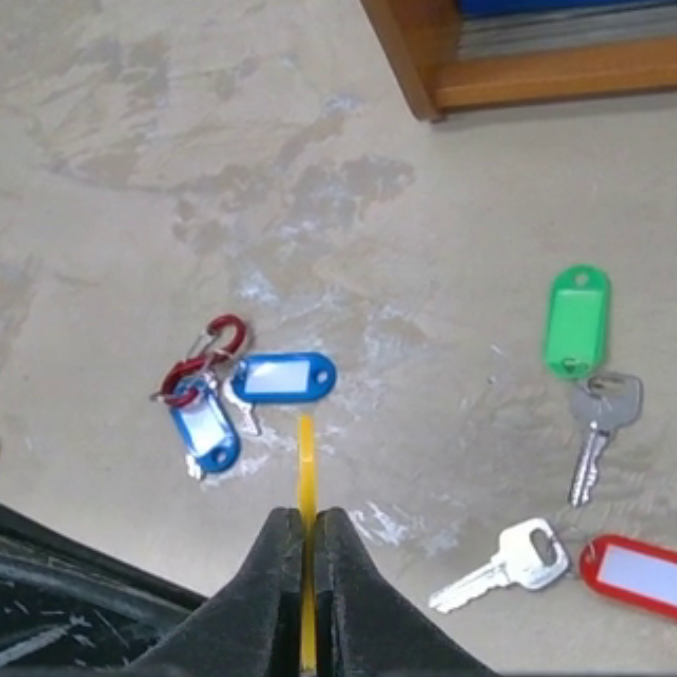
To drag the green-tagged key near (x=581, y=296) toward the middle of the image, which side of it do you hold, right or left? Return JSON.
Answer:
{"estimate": "left"}
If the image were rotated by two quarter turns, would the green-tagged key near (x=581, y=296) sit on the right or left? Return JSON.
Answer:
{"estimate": "left"}
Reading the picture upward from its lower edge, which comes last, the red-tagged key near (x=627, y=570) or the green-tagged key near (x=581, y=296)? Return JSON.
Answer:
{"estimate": "the green-tagged key"}
